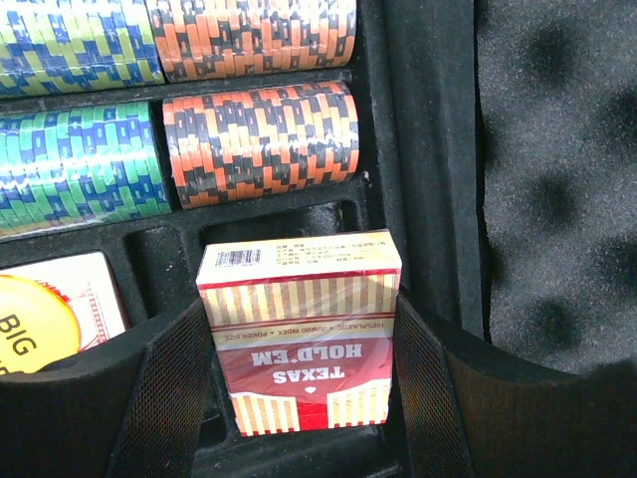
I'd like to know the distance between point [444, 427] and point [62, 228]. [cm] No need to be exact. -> roughly 13 centimetres
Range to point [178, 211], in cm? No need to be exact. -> roughly 15 centimetres
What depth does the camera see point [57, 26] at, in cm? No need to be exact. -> roughly 11 centimetres
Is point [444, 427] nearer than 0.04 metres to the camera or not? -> no
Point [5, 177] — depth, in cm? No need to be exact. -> roughly 11 centimetres
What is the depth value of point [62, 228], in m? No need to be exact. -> roughly 0.13 metres
